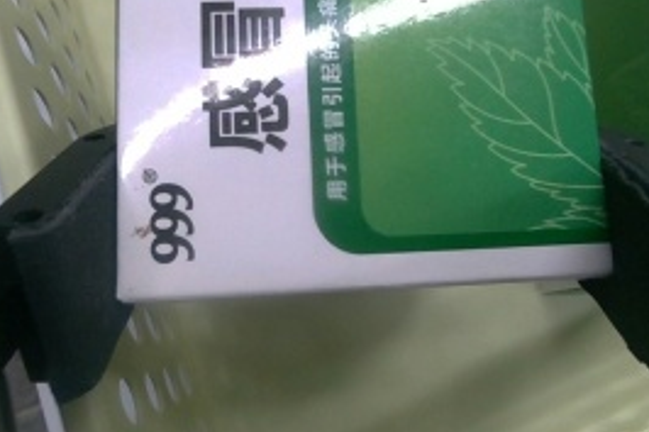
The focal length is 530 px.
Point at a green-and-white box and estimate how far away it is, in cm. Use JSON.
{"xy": [359, 140], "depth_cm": 7.4}
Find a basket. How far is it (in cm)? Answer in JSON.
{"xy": [442, 391], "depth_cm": 16.6}
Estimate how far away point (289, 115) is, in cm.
7.4
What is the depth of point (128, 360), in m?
0.109
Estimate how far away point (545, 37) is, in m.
0.079
